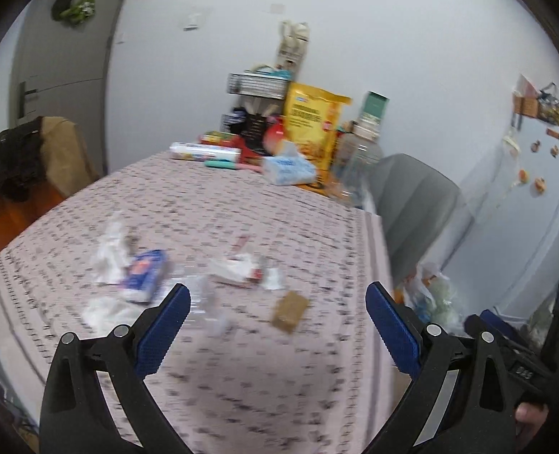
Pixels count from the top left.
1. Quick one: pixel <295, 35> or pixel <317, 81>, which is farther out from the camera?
Pixel <317, 81>
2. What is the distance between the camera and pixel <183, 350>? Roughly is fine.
Approximately 19 centimeters
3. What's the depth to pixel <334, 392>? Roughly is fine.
Approximately 19 centimeters
